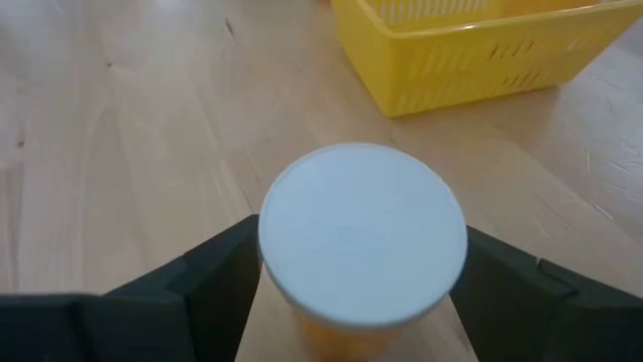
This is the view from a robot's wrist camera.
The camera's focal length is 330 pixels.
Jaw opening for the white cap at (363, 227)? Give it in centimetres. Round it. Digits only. 5
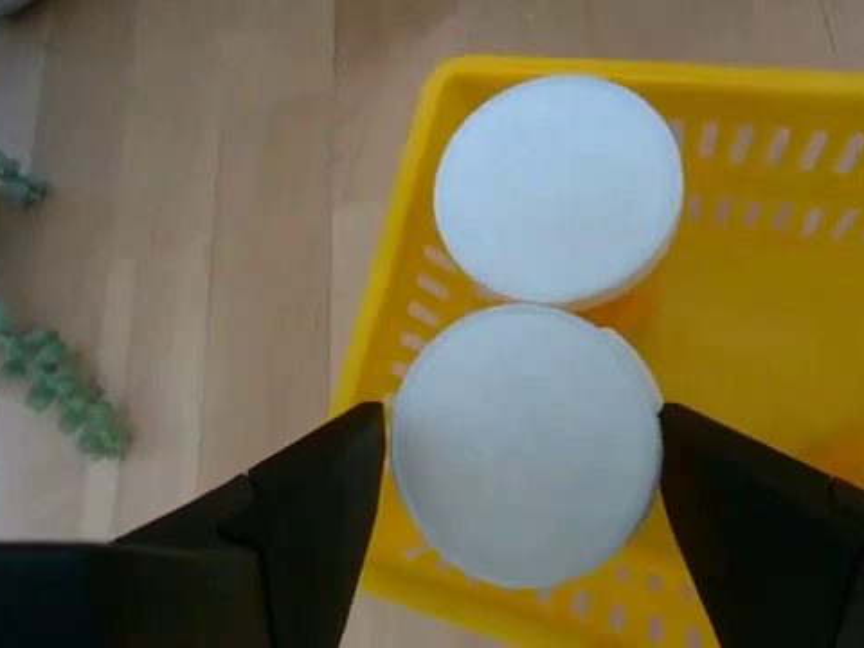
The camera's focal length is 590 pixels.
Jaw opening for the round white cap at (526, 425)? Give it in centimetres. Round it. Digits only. 4
